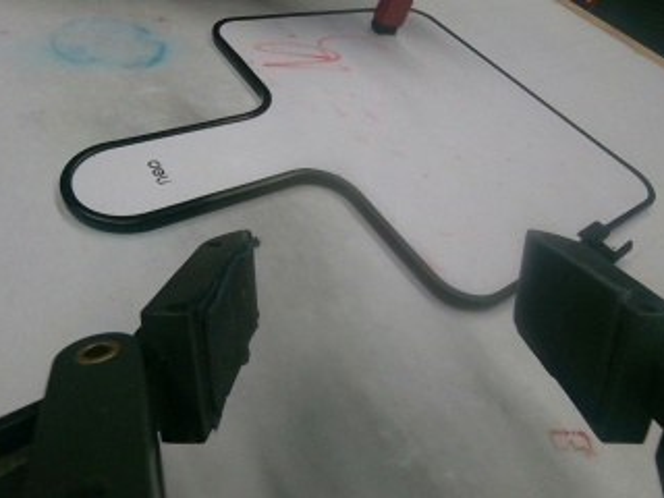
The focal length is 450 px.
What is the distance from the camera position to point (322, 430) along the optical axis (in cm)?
12.0

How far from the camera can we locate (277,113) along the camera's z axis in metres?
0.20

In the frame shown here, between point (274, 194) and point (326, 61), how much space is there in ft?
0.34

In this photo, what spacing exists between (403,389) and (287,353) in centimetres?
3.6

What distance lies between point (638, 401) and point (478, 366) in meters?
0.07

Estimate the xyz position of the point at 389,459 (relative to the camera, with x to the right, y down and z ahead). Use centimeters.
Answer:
(1.5, 5.6, 11.9)

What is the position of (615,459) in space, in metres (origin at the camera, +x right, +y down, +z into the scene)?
(0.085, 0.064, 0.131)

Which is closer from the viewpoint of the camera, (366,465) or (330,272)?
(366,465)

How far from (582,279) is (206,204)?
12.0 cm

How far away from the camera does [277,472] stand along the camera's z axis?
0.368 feet

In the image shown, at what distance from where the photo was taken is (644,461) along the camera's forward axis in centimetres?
13.2

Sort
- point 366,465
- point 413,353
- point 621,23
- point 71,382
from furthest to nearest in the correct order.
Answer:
1. point 621,23
2. point 413,353
3. point 366,465
4. point 71,382

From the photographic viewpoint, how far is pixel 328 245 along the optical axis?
162mm

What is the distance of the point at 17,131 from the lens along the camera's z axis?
0.549 ft

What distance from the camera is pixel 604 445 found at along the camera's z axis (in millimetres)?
133

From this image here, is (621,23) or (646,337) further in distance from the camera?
(621,23)

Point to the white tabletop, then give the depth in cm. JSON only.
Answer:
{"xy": [7, 258], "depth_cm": 13.5}

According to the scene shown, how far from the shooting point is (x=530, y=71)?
0.30 m
